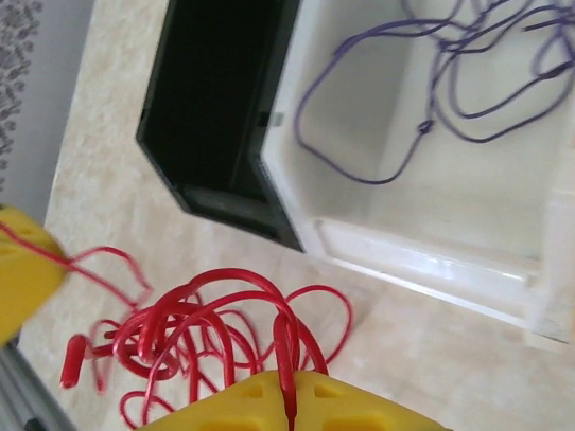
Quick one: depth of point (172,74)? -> approx. 266 millimetres
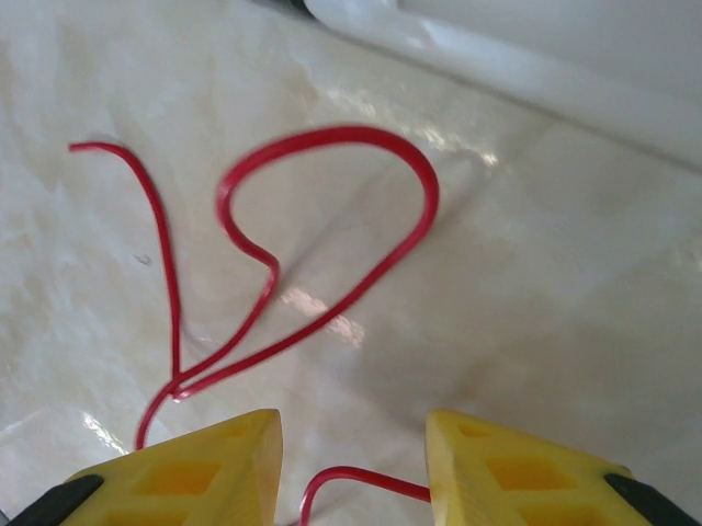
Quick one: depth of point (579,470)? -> approx. 65 millimetres
